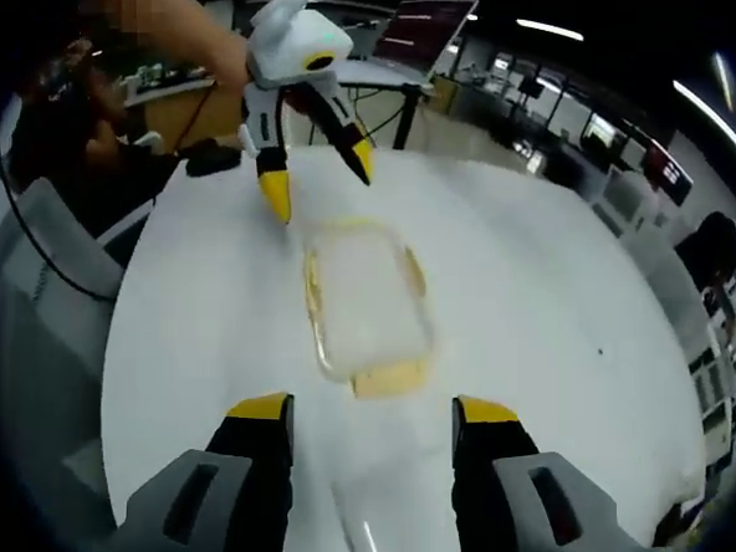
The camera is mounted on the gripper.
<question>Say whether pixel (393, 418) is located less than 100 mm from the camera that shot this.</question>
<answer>No</answer>
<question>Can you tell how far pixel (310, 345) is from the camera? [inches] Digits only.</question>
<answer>8.2</answer>
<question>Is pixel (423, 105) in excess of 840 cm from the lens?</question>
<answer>No</answer>
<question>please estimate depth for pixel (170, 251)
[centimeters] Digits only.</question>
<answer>23.8</answer>
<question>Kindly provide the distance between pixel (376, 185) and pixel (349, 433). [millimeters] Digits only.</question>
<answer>338</answer>
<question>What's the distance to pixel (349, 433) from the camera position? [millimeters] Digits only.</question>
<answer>167</answer>
